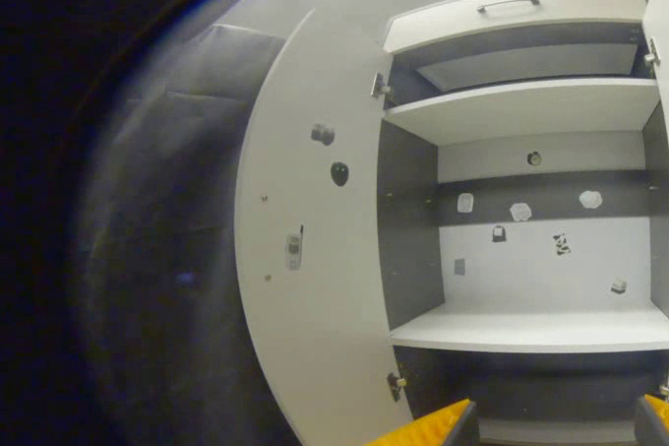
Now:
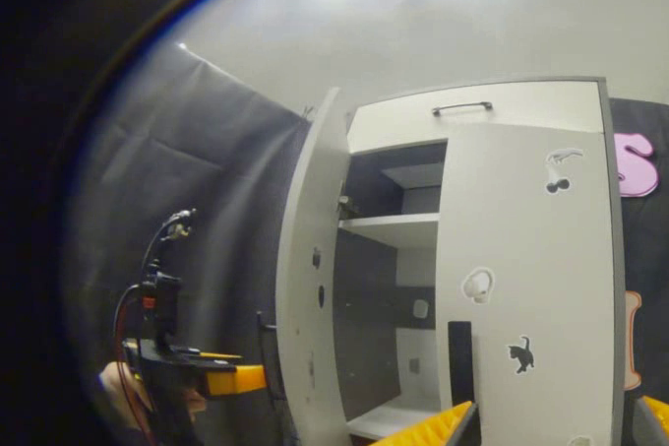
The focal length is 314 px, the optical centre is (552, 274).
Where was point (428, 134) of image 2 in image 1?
[475, 26]
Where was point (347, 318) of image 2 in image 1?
[391, 211]
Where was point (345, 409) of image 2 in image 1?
[389, 316]
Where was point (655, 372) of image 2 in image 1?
out of view
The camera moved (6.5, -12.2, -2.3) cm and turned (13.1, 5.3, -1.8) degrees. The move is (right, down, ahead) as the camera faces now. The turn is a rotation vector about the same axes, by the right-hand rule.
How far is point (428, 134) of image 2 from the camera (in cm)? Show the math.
Same point in image 1: (475, 26)
Lens distortion: too large to triangulate
Estimated depth ≈ 49.7 cm
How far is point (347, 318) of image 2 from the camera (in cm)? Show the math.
Same point in image 1: (391, 211)
Lens distortion: too large to triangulate
Estimated depth ≈ 51.5 cm
